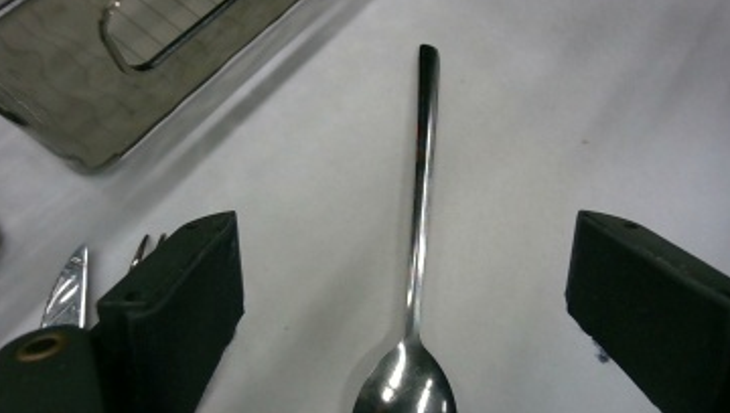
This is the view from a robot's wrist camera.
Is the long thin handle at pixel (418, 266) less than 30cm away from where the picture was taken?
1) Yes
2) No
1) Yes
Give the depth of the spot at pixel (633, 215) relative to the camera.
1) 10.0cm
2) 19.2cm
2) 19.2cm
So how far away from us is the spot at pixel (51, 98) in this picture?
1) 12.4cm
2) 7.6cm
1) 12.4cm
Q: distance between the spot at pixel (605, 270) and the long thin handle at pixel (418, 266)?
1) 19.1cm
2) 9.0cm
2) 9.0cm
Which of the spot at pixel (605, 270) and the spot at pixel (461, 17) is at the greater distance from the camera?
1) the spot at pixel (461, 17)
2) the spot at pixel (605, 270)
1) the spot at pixel (461, 17)
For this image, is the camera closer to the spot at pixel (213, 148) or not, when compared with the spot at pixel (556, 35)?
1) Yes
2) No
1) Yes
